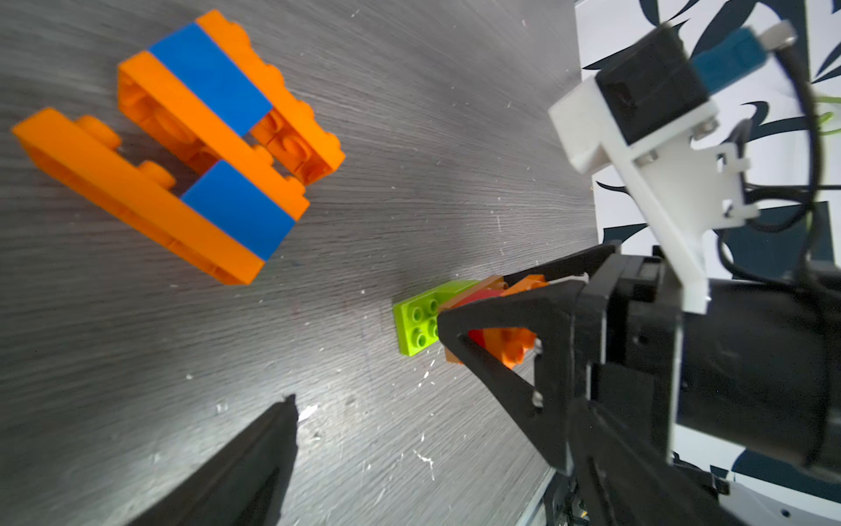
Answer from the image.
Current distance from fingertips to the blue block at (188, 51)? Answer in centimeters. -> 13.9 centimeters
Could you tell me how far to the left or right the orange-and-blue lego assembly at (199, 92) is from the fingers? Answer in centimeters. -> Left: 7.7 centimeters
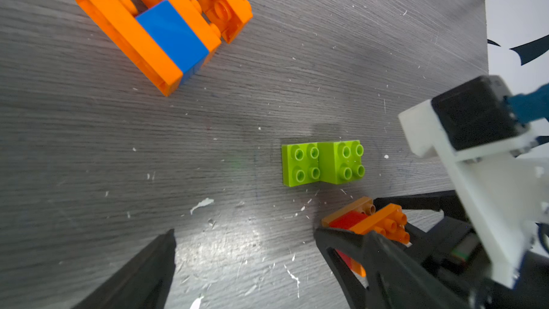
Current distance from fingertips to the orange-and-blue lego assembly at (168, 40)? Answer in centimeters. -> 10.7 centimeters
Could you tell me how far to the left or right the blue block at (160, 19) is from the fingers? Answer in centimeters. -> Left: 5.3 centimeters
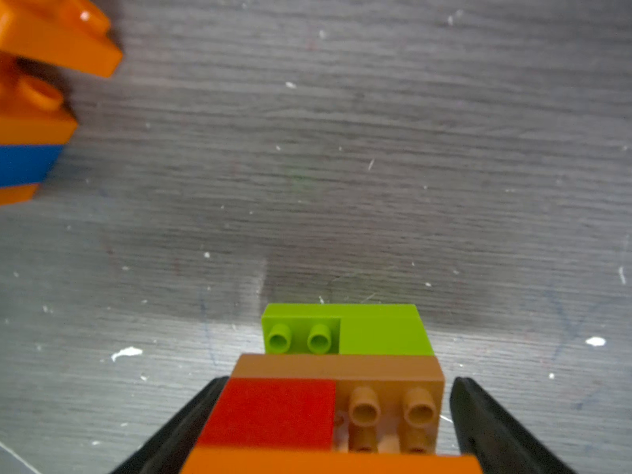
Current distance from fingertips to the orange brick at (54, 32)? Answer in centimeters. -> 12.5 centimeters
Could you tell me how far to the left or right the lime green brick at (341, 328) is from the fingers? Answer in centimeters. -> Left: 0.4 centimeters
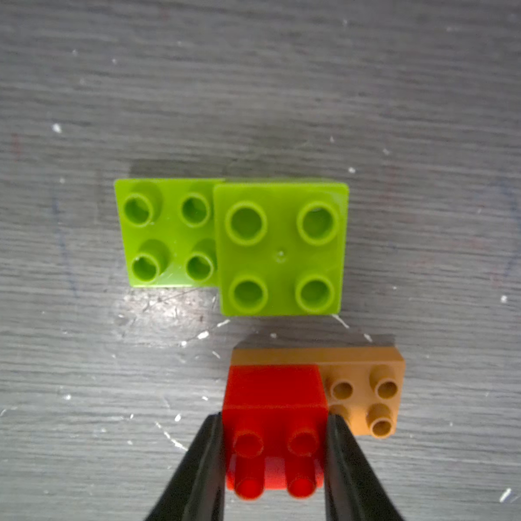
Current distance from fingertips to the red lego brick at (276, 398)? Answer in centimeters. -> 1.7 centimeters
